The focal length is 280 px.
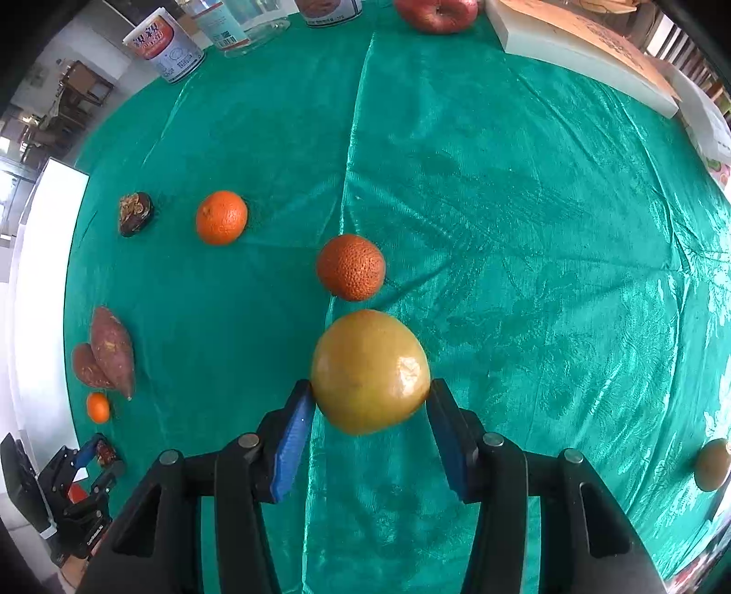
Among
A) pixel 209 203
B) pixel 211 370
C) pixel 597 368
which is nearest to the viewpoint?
pixel 597 368

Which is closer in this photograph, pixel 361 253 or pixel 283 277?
pixel 361 253

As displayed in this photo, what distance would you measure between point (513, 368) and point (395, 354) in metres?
0.068

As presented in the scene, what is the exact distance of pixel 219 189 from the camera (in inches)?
6.47

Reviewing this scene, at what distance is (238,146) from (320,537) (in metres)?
0.277

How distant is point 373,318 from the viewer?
10.7 centimetres

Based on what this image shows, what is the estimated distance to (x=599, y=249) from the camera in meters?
0.118

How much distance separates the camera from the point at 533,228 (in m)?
0.126

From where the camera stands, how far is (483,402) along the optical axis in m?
0.127

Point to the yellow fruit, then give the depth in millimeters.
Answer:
(370, 371), 97 millimeters

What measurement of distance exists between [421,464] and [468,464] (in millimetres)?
76

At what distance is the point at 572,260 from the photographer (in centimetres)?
12.1

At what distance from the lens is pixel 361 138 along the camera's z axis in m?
0.147

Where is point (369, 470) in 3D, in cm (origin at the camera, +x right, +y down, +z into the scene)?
(0.0, 8.3, 13.5)

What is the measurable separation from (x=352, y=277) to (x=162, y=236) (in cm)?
17.6

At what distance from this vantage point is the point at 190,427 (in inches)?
6.23

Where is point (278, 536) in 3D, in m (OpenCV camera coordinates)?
(-0.063, 0.153, 0.142)

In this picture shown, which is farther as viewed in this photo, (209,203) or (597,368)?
(209,203)
